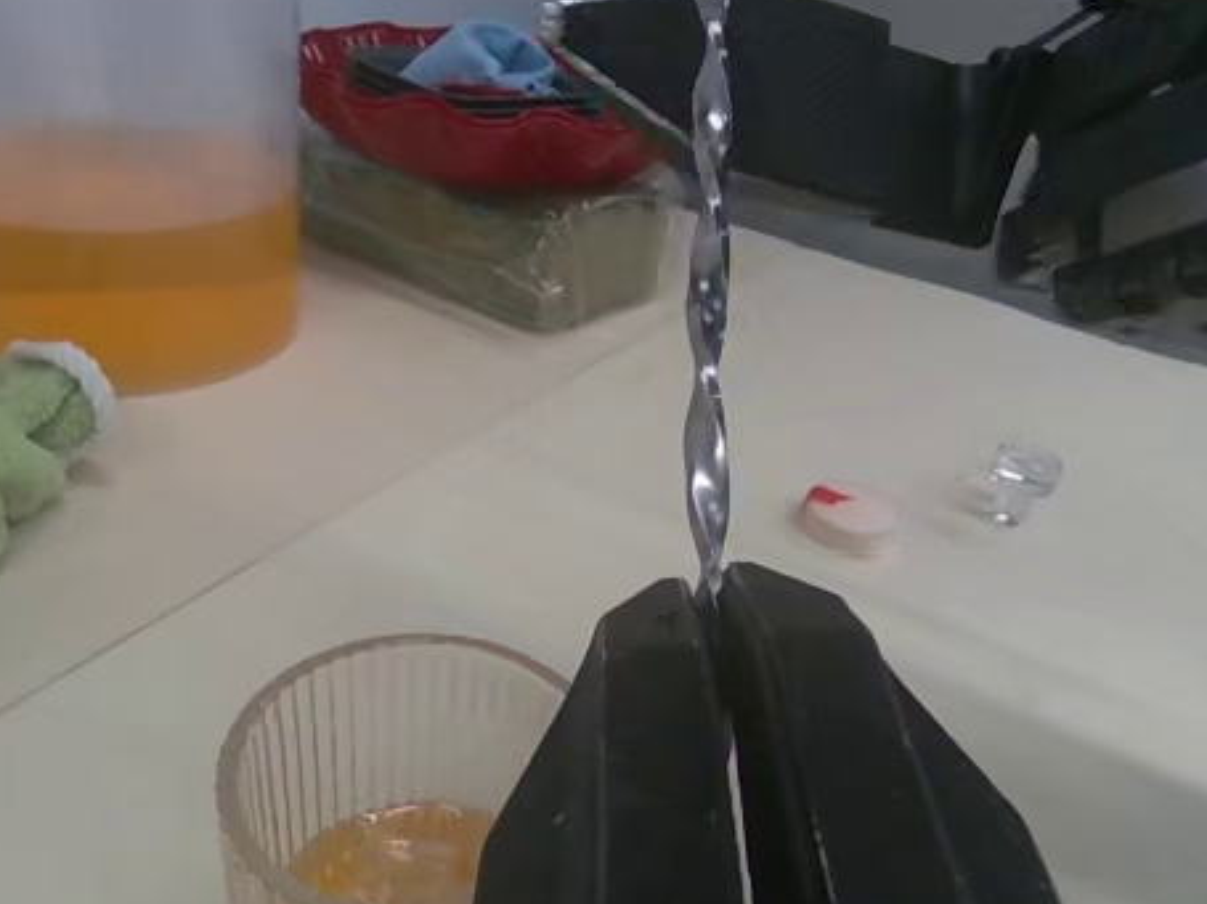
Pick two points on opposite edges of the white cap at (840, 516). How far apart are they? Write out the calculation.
Real size ≈ 3.7 cm
Opposite edges: (802, 509), (893, 527)
Size in pixels = sqrt((893 - 802)^2 + (527 - 509)^2) = 93 px
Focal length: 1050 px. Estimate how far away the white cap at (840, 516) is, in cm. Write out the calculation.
Depth = focal length * real size / size in pixels = 1050 * 3.7 / 93 = 41.8 cm
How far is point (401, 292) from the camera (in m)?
0.578
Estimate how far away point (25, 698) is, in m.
0.300
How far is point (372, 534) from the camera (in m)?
0.386
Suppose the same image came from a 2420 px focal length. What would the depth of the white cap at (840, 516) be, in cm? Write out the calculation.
Depth = focal length * real size / size in pixels = 2420 * 3.7 / 93 = 96.3 cm
